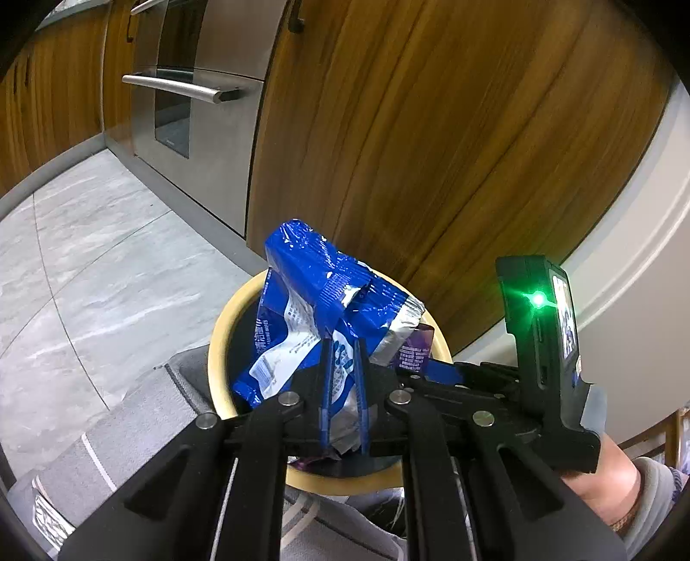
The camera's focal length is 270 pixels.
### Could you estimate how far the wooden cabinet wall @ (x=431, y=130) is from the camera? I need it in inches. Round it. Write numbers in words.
Nine inches

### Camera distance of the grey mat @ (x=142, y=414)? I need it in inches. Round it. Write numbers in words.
Seven inches

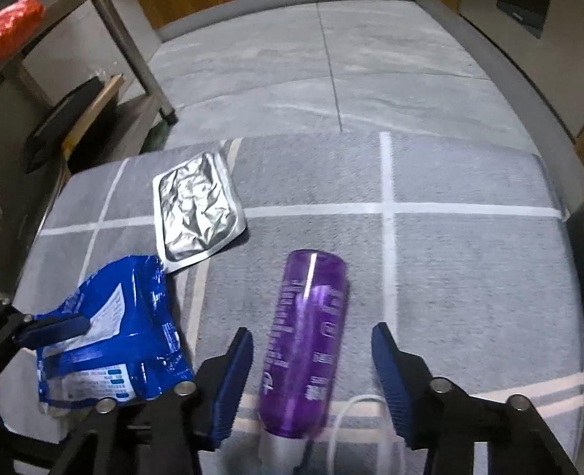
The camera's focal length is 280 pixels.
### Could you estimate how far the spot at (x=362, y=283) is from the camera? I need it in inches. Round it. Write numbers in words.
Six inches

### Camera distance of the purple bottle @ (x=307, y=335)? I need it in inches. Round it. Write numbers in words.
Five inches

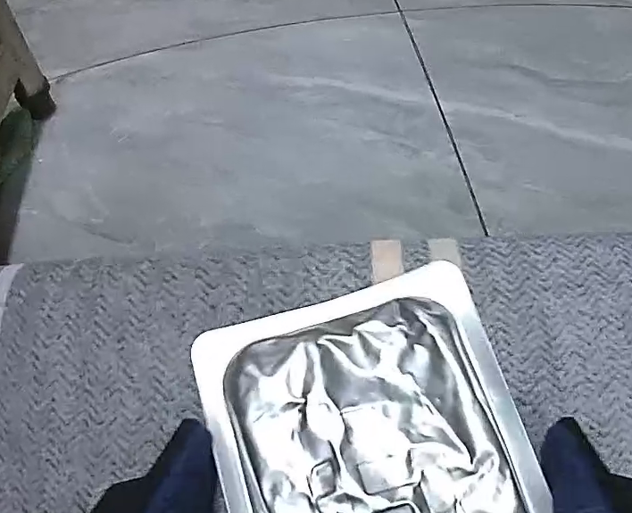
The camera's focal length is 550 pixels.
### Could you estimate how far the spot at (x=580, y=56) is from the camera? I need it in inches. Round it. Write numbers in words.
Twenty-one inches

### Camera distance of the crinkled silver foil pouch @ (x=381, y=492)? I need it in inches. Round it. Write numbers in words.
Four inches

